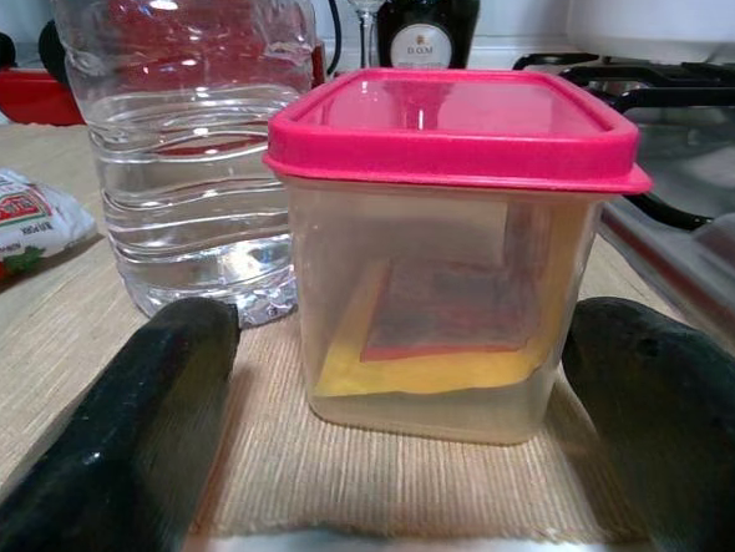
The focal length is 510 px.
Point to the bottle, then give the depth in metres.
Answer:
(193, 146), 0.126 metres

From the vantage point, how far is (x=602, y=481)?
98 millimetres

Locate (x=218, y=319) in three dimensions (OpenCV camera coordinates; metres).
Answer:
(-0.027, 0.008, 0.090)

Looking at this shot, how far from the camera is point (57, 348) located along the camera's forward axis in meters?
0.14

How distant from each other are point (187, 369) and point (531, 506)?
0.221 ft

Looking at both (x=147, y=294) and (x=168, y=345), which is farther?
(x=147, y=294)

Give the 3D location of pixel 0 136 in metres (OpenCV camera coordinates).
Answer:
(-0.266, -0.101, 0.364)

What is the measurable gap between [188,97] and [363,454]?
0.309ft

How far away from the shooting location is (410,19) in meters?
0.42

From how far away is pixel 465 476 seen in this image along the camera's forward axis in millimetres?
99

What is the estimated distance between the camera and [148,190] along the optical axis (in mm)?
128

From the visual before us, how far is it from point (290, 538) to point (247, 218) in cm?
8.0

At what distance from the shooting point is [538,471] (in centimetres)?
10.0

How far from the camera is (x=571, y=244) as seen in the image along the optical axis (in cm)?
7.9

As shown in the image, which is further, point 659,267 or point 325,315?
point 659,267

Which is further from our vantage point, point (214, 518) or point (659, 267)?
point (659, 267)

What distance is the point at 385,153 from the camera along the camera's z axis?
76mm

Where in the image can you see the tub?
[447,244]
